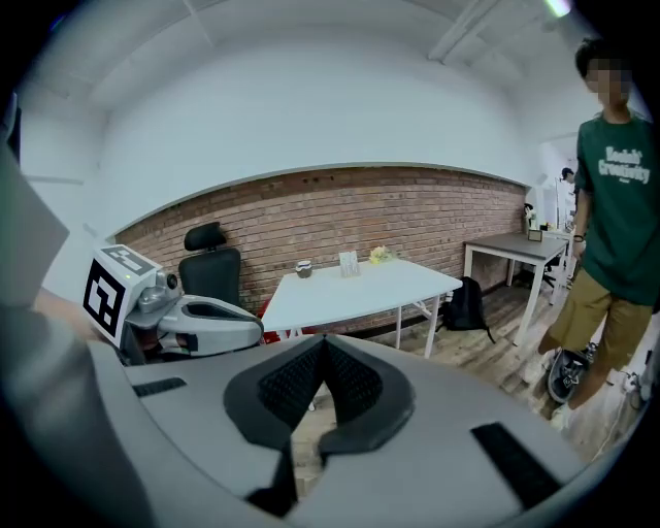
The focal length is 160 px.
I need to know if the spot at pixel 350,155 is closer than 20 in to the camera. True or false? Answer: false
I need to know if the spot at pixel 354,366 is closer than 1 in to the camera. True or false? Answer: false
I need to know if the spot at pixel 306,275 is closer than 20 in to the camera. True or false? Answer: false
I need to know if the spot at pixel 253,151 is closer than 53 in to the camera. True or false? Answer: true
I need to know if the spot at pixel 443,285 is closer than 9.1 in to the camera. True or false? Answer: false
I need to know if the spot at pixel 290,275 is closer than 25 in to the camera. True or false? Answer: false
